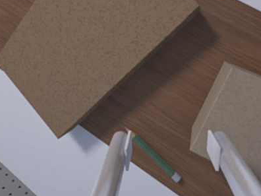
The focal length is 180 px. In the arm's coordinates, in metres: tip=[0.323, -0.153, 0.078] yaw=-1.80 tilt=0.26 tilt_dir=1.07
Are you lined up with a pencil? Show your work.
Pencil: at (155, 156)
Spot straight below the gripper: (182, 99)
Offset right in the picture ≈ -0.031 m
Offset up in the picture ≈ -0.073 m
Picture right, in the arm's axes = (cos(yaw), sin(yaw)) = (cos(-1.80), sin(-1.80)) = (-0.227, -0.974)
Picture up, in the arm's axes = (-sin(yaw), cos(yaw)) = (0.974, -0.227)
Move = offset right × picture right + offset up × picture up = -0.031 × (-0.227, -0.974) + (-0.073) × (0.974, -0.227) = (-0.064, 0.047) m
New position = tip + move = (0.323, -0.153) + (-0.064, 0.047) = (0.259, -0.106) m
Length of the move = √((-0.064)² + 0.047²) = 0.079 m
Lined up (within 0.02 m)? 0.079 ≥ 0.02, so no
